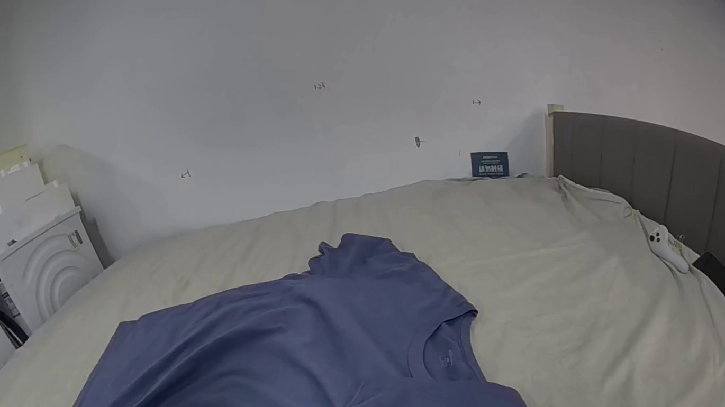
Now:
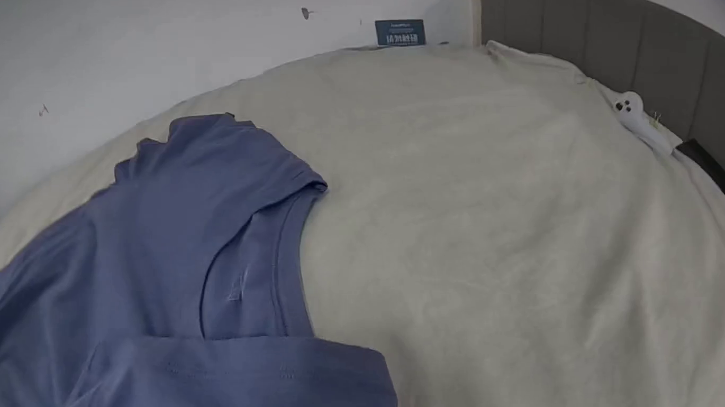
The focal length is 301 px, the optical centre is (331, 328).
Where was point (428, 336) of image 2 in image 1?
[533, 388]
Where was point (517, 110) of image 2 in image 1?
[579, 256]
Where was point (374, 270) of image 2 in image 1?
[508, 359]
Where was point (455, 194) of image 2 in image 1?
[542, 322]
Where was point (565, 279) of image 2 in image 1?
[594, 366]
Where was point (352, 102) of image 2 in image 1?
[474, 247]
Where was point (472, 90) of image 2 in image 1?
[550, 238]
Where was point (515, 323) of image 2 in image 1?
[569, 384]
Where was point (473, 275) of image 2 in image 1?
[551, 364]
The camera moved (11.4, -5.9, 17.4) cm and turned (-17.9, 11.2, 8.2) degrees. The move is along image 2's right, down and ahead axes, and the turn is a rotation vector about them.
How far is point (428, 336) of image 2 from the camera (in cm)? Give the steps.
In image 1: (533, 388)
Lens distortion: too large to triangulate
Depth ~ 13.7 cm
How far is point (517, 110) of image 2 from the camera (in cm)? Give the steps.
In image 1: (579, 256)
Lens distortion: too large to triangulate
Depth ~ 26.4 cm
